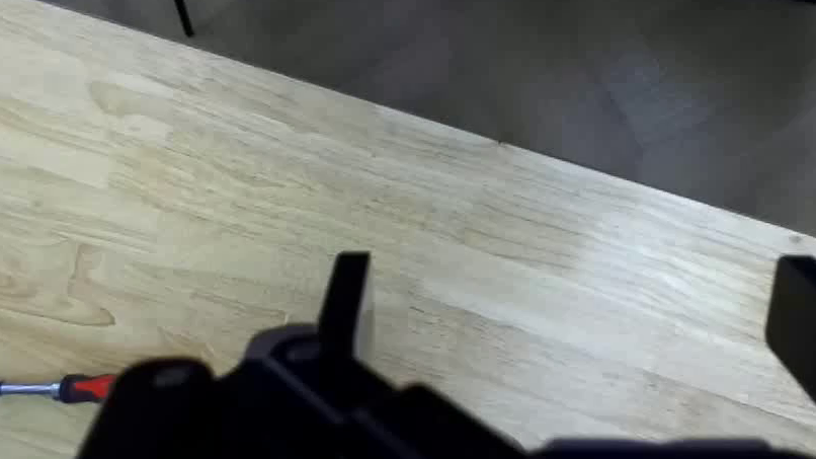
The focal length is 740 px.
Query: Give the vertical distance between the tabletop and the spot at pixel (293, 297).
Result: approx. 0.000 m
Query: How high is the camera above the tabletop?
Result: approx. 0.578 m
